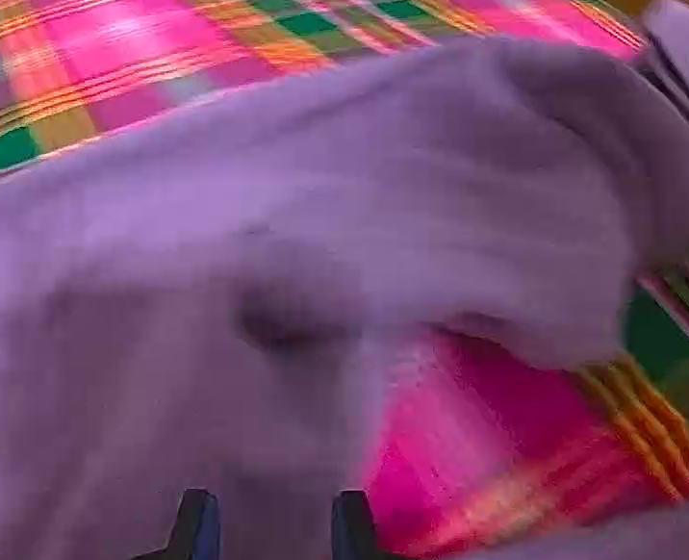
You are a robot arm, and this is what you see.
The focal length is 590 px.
**Is it the spot at (439, 131) or the spot at (70, 122) that's closer to the camera?
1: the spot at (439, 131)
2: the spot at (70, 122)**
1

**how far away is the spot at (624, 259) from the purple garment at (16, 367)
1: 452mm
2: 945mm
3: 216mm**
3

**Tell me the distance from the viewpoint to the purple garment at (16, 367).
1: 162mm
2: 60mm
3: 99mm**
1

**depth from camera for the spot at (664, 388)
1: 197mm
2: 128mm
3: 304mm**
1

**Would you say the bed at (113, 49) is behind the spot at (424, 249), depth-wise, from the camera's view?
1: No
2: Yes**
2

**distance from the spot at (439, 131) to the bed at (113, 49)?
1: 138mm
2: 520mm
3: 334mm
4: 215mm**
4

**Which has the larger depth value, the spot at (398, 426) or the spot at (279, 59)?
1: the spot at (279, 59)
2: the spot at (398, 426)**
1

**Compute the depth of the spot at (624, 259) in camera coordinates.
1: 46mm
2: 22mm
3: 210mm
4: 99mm**
3

